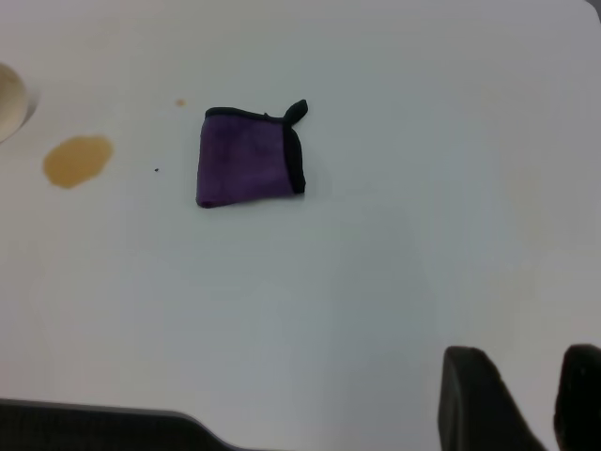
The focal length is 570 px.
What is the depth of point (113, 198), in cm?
56.6
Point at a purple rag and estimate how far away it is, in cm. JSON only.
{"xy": [251, 154], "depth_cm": 57.5}
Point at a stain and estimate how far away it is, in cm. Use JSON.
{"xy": [78, 160], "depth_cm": 59.1}
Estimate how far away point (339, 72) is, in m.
0.657
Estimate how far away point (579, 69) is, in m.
0.661
